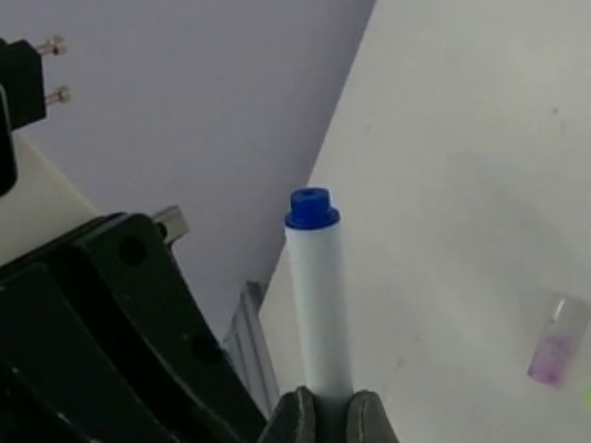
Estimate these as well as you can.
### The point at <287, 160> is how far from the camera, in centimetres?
Roughly 71.0 centimetres

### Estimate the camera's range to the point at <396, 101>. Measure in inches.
Roughly 20.8 inches

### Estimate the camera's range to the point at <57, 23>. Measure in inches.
Roughly 24.0 inches

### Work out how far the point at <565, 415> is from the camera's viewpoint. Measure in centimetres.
Roughly 30.1 centimetres

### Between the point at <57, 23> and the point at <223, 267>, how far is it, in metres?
Roughly 0.277 metres

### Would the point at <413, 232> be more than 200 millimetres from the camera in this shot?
Yes

